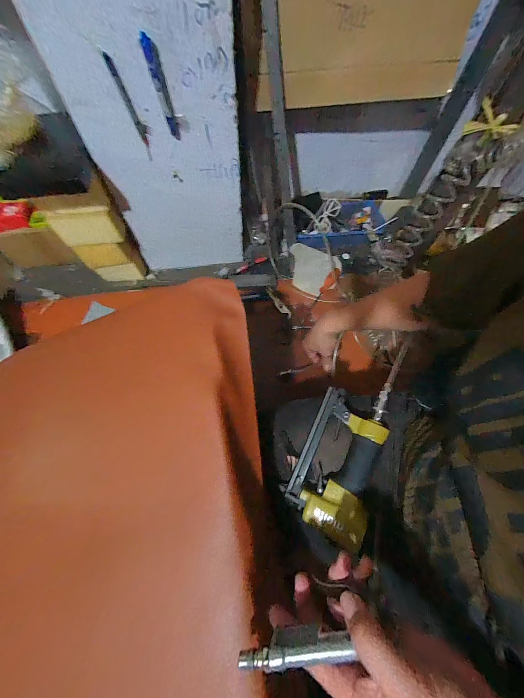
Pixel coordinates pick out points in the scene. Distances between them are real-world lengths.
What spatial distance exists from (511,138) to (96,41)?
79.1 centimetres

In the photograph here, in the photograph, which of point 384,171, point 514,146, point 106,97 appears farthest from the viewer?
point 384,171

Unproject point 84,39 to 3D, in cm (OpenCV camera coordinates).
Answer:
(-28.4, -49.6, 39.5)

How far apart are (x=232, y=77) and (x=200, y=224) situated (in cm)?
31.9

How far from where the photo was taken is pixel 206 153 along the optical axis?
1.851 feet

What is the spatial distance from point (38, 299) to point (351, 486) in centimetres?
96.4

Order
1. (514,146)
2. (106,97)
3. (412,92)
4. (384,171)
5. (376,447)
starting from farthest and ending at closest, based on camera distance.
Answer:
(384,171) > (412,92) > (514,146) > (106,97) > (376,447)

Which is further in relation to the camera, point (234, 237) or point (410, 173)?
point (410, 173)

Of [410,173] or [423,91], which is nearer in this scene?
[423,91]

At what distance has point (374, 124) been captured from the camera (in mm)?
732

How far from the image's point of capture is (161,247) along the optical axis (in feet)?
2.50

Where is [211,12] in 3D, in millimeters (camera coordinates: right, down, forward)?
(-81, -539, 395)

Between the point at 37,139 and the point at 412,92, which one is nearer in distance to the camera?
the point at 37,139

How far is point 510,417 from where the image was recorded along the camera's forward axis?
0.20 meters

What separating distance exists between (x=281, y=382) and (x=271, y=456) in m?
0.22

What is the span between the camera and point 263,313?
29.77 inches

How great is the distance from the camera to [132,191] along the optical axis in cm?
60.8

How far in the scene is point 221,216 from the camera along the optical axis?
70.8 cm

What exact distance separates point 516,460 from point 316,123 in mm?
881

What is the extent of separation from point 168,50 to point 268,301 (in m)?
0.54

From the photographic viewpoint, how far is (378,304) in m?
0.45

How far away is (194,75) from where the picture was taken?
0.45m

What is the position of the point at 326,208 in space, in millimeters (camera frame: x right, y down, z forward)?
(232, -503, 882)
